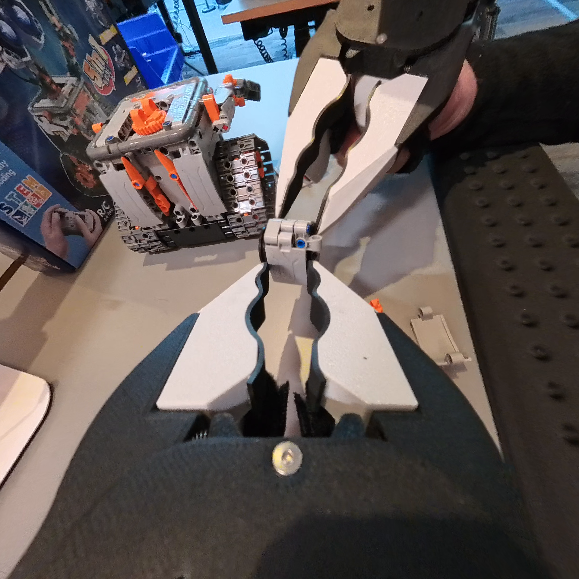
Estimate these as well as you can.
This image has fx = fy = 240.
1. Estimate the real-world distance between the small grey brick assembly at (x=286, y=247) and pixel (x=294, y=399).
11.1 cm
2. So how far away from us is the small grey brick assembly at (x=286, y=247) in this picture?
14.1 cm
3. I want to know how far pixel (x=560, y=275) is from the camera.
16.8 cm
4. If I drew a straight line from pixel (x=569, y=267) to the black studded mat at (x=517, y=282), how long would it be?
3.6 cm
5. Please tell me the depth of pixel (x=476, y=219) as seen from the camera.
20.5 cm
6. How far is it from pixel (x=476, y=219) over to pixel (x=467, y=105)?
8.6 cm
